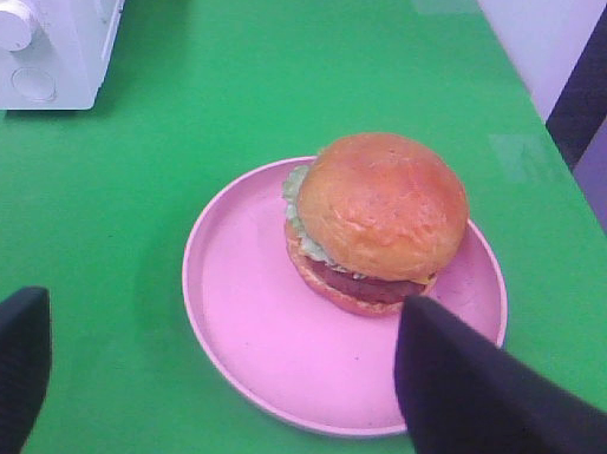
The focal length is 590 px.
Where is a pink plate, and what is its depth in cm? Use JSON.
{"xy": [312, 362], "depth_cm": 37.1}
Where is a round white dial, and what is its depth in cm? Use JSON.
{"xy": [10, 26], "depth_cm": 44.0}
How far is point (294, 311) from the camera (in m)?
0.395
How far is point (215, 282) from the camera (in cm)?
40.9
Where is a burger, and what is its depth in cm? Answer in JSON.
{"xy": [377, 221], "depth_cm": 33.1}
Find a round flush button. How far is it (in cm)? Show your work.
Location: (33, 83)
Endpoints: (13, 84), (54, 84)
Apparent size = 54 - 13 = 41 px
Actual size ≈ 3.4 cm
Depth = focal length * actual size / apparent size = 590 * 3.4 / 41 = 48.9 cm
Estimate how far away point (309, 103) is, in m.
0.546
